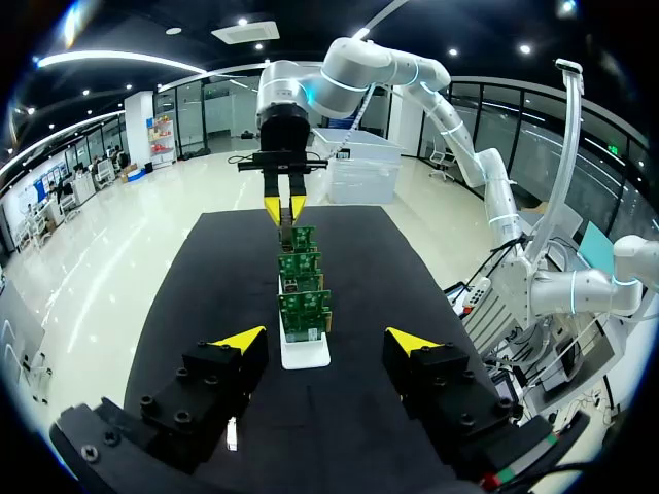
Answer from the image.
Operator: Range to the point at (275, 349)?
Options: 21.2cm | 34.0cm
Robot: 34.0cm
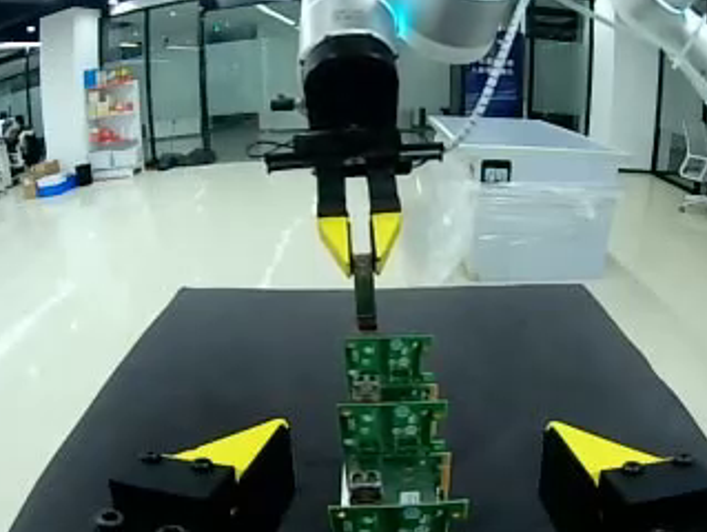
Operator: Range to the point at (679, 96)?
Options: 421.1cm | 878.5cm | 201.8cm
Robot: 421.1cm
